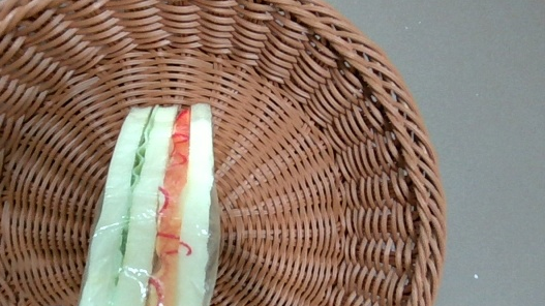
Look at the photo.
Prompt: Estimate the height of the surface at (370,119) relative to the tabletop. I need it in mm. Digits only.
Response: 46

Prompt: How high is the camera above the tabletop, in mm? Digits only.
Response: 259

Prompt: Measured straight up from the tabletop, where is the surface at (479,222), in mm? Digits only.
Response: 0

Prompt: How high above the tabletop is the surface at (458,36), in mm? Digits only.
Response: 0

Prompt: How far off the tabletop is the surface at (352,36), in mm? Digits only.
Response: 57

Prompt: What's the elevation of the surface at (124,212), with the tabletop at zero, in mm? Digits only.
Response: 83

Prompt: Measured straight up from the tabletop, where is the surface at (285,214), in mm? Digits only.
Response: 17

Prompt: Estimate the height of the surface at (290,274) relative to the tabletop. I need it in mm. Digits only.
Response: 16

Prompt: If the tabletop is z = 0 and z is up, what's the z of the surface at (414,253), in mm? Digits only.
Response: 54

